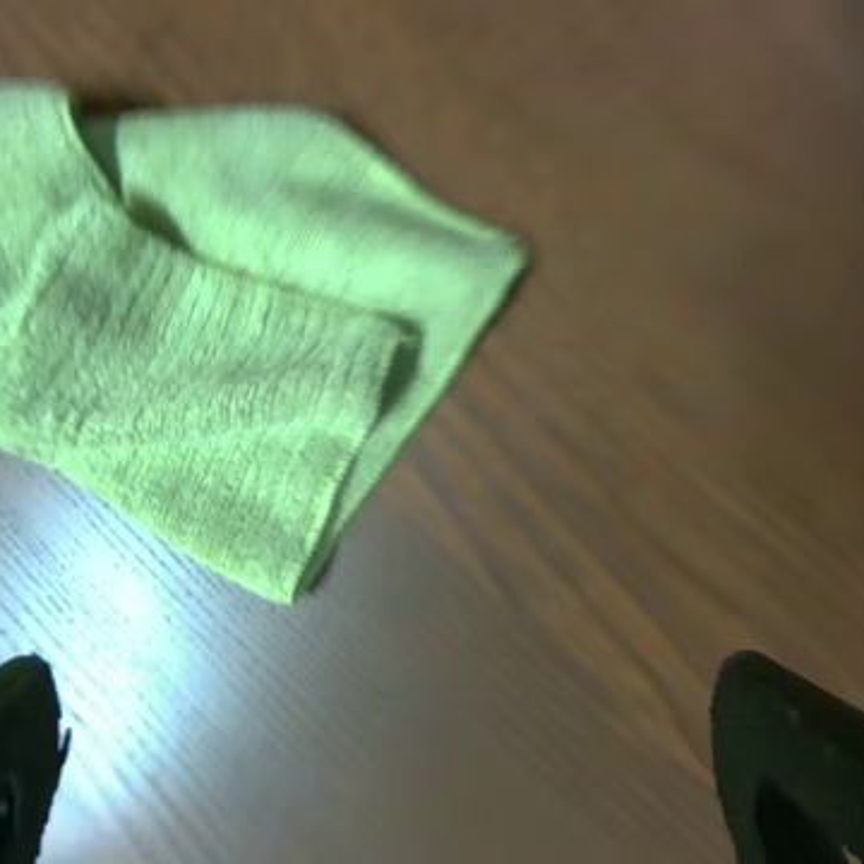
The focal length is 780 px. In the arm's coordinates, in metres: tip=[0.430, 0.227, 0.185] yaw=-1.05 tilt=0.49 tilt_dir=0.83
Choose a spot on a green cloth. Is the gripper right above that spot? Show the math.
Green cloth: pixel (176, 296)
Where the gripper would land: (461, 542)
Offset right in the picture ≈ -0.110 m
Offset up in the picture ≈ 0.093 m
Picture right, in the arm's axes = (cos(yaw), sin(yaw)) = (cos(-1.05), sin(-1.05)) = (0.498, -0.867)
Picture up, in the arm's axes = (-sin(yaw), cos(yaw)) = (0.867, 0.498)
Move = offset right * picture right + offset up * picture up = -0.110 * (0.498, -0.867) + 0.093 * (0.867, 0.498) = (0.026, 0.142) m
New position = tip + move = (0.430, 0.227) + (0.026, 0.142) = (0.456, 0.369) m
Length of the move = sqrt(0.026^2 + 0.142^2) = 0.144 m
Lined up (within 0.02 m)? 0.144 >= 0.02, so no
